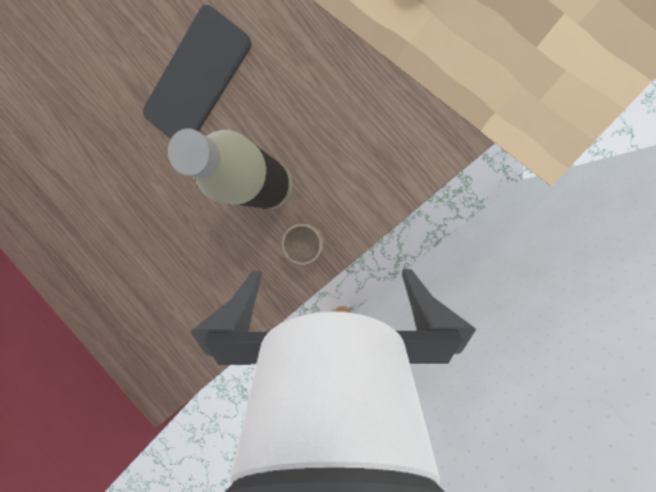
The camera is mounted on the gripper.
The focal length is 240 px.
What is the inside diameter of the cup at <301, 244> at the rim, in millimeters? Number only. 42
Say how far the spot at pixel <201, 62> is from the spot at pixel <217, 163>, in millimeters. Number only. 220
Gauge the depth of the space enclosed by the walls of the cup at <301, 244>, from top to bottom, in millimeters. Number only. 28
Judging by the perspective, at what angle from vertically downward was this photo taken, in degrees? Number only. 9
